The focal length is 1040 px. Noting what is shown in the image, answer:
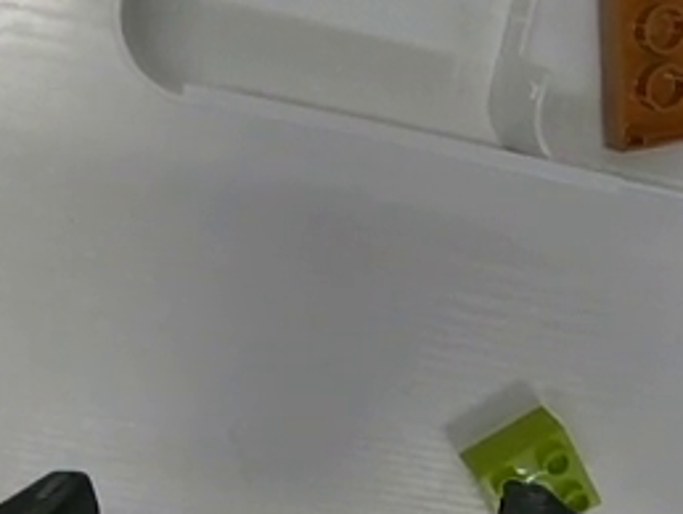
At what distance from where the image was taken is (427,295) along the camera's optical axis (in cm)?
31.8

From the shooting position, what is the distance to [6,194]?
0.289 meters

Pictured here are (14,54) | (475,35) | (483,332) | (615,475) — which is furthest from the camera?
(615,475)

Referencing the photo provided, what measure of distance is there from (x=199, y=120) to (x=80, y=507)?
0.172 m

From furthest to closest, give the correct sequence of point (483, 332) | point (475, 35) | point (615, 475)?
1. point (615, 475)
2. point (483, 332)
3. point (475, 35)

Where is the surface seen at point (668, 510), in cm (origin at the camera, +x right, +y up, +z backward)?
(11.3, -8.8, -35.3)

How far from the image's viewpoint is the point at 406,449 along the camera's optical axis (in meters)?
0.329

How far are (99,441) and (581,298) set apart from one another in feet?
0.510

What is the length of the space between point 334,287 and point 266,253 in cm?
2.3

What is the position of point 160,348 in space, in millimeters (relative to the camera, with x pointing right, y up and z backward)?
(-54, -27, -306)

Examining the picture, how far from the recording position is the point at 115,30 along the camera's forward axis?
284 mm

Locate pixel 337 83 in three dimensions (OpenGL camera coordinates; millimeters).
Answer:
(-1, 47, -298)

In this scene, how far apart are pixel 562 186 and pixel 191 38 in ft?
0.384

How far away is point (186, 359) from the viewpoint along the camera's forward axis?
12.15 inches

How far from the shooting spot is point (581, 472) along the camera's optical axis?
12.75 inches

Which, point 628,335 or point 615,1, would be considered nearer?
point 615,1

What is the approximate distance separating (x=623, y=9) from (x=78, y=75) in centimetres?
15.1

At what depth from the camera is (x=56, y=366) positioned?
301 millimetres

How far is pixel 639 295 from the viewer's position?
1.089 feet

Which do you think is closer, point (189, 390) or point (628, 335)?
point (189, 390)

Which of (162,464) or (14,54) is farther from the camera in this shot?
(162,464)

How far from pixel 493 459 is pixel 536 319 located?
4.6 cm

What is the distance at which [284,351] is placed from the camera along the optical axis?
31.4cm
